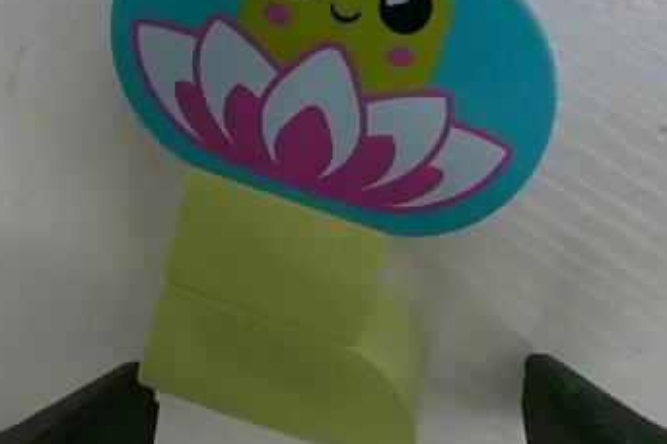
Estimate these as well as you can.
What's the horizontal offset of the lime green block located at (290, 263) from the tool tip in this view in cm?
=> left 0.6 cm
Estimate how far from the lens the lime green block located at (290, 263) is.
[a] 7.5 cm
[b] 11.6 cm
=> b
